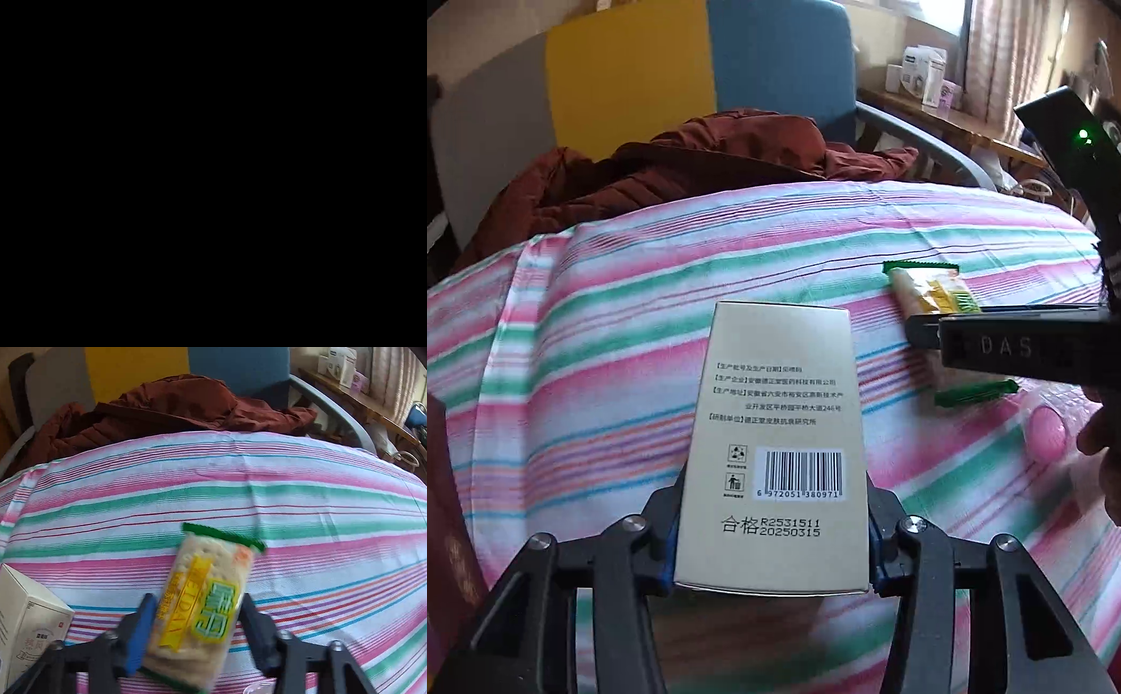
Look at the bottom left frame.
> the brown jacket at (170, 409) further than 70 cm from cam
no
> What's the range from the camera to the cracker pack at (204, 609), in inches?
Somewhere near 3.9 in.
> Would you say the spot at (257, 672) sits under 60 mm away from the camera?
no
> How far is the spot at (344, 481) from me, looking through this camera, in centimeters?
19.4 cm from the camera.
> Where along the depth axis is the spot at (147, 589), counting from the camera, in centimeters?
Depth: 12.3 cm.
